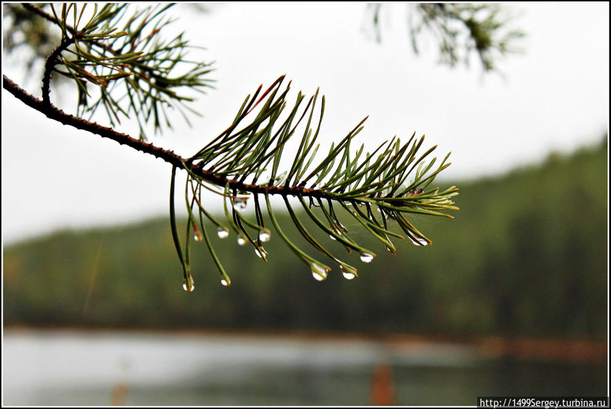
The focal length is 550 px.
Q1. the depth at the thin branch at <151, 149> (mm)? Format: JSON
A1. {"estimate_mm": 224}

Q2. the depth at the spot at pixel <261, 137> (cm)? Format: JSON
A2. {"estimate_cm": 22.5}

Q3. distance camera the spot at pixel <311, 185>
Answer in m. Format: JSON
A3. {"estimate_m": 0.228}

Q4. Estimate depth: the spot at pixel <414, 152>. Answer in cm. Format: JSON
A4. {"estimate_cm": 22.8}

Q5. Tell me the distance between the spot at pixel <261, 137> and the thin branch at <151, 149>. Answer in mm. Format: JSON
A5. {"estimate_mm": 44}

